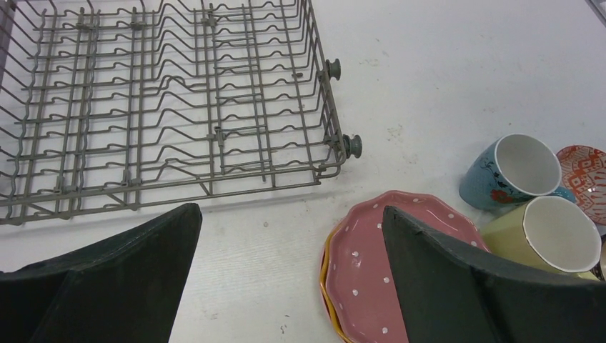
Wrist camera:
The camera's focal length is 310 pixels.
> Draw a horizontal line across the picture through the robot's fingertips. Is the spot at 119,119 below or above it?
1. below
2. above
2.
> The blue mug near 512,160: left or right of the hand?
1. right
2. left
1.
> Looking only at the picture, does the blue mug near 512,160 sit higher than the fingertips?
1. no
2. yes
2.
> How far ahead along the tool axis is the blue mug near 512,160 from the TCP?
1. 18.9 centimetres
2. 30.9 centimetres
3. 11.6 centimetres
1.
